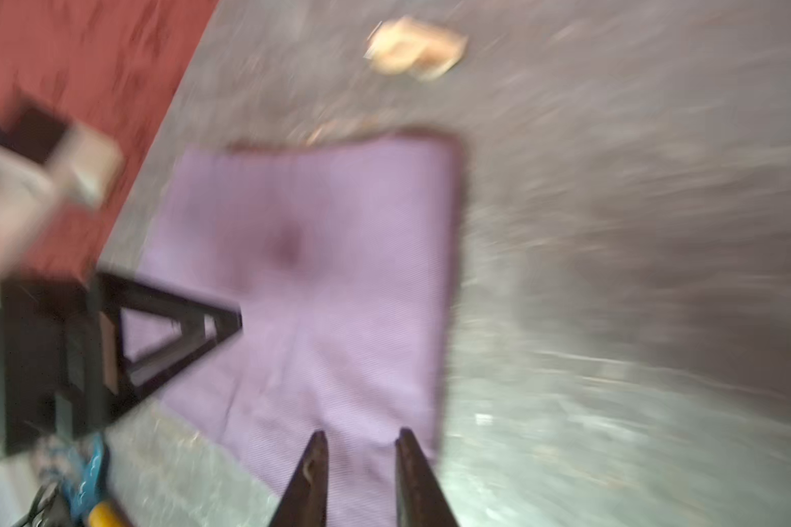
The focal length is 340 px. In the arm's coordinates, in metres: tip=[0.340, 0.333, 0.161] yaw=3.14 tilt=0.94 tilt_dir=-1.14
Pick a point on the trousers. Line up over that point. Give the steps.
Trousers: at (323, 277)
Spot straight below the gripper: (472, 418)
Error right in the picture ≈ -0.107 m
Error up in the picture ≈ 0.101 m
Picture right, in the arm's axes = (cos(yaw), sin(yaw)) = (cos(3.14), sin(3.14)) = (-1.000, 0.002)
Picture up, in the arm's axes = (-sin(yaw), cos(yaw)) = (-0.002, -1.000)
Move = error right × picture right + error up × picture up = -0.107 × (-1.000, 0.002) + 0.101 × (-0.002, -1.000) = (0.107, -0.101) m
Goal = tip + move = (0.340, 0.333) + (0.107, -0.101) = (0.447, 0.232) m
Length of the move = √(0.107² + (-0.101)²) = 0.147 m
Already lined up (within 0.02 m)? 0.147 ≥ 0.02, so no
